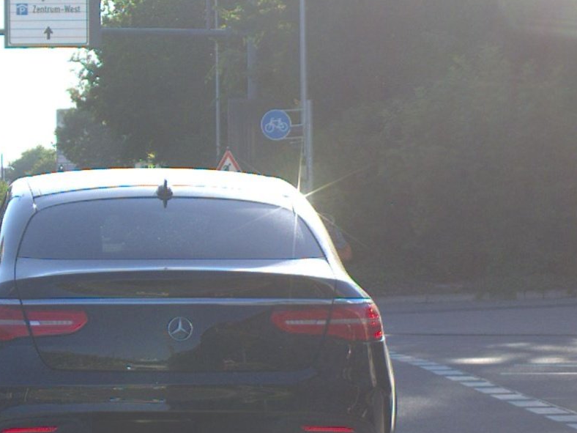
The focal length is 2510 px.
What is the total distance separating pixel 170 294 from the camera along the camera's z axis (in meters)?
9.90

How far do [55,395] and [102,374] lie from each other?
0.68 feet

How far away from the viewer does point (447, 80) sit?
50.6 meters

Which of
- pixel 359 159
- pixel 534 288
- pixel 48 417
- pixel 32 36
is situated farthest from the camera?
pixel 32 36

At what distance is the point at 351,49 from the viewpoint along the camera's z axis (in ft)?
168

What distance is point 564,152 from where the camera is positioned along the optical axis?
44.5 m

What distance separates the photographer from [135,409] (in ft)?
32.1

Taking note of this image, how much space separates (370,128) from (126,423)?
36.8 m

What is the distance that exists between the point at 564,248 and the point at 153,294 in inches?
1386

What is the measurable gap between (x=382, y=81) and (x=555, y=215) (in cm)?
798

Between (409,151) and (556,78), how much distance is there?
2.97 m

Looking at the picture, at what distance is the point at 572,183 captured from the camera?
1775 inches

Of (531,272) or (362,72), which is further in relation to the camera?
(362,72)

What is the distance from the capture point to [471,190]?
44.5 metres

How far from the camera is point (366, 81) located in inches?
2035

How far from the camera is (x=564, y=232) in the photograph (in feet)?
147

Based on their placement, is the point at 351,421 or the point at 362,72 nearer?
the point at 351,421

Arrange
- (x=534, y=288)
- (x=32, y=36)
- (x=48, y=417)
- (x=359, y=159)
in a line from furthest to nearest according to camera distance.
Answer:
(x=32, y=36), (x=359, y=159), (x=534, y=288), (x=48, y=417)

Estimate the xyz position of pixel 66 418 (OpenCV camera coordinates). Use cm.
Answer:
(-87, 79, 981)

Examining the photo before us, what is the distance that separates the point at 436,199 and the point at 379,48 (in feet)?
23.9

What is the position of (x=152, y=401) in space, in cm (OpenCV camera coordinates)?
(-53, 72, 983)

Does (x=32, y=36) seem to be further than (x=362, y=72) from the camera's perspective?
Yes

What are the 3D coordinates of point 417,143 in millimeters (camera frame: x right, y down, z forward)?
(2340, -1306, 45817)
